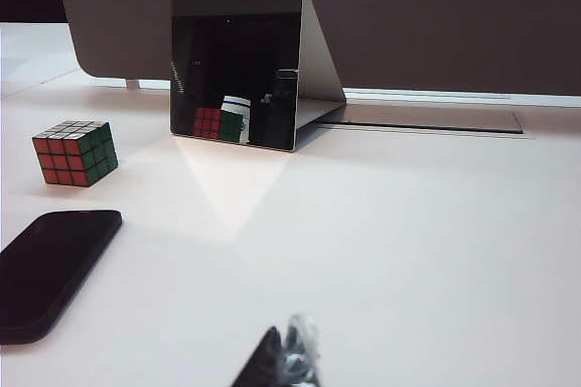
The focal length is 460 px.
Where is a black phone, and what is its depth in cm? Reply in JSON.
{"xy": [47, 261], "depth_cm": 37.8}
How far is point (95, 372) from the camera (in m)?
0.293
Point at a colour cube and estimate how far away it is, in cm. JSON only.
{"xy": [75, 150], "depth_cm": 50.0}
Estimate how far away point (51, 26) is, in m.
1.533
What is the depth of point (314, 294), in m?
0.355
